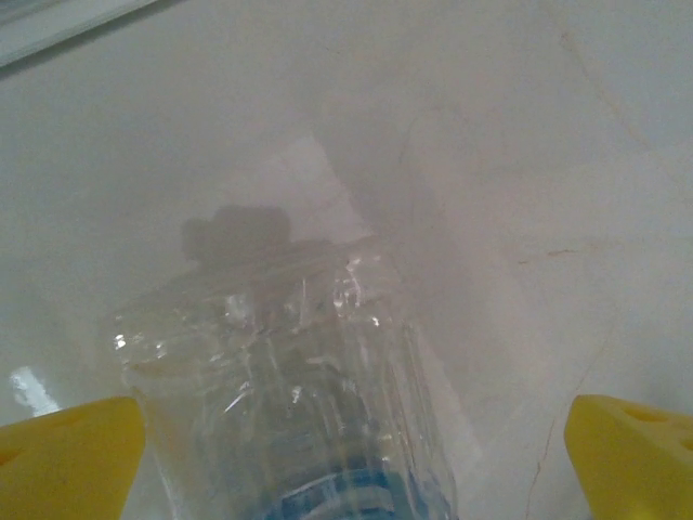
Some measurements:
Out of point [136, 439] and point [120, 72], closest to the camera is point [136, 439].
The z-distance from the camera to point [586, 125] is 15.3 cm.
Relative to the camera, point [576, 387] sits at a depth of 15.6 cm.
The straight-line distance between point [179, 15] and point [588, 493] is 15.5 cm.
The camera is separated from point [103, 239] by 11.6 cm.
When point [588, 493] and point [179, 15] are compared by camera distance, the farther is point [179, 15].
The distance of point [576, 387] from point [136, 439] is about 14.6 cm.
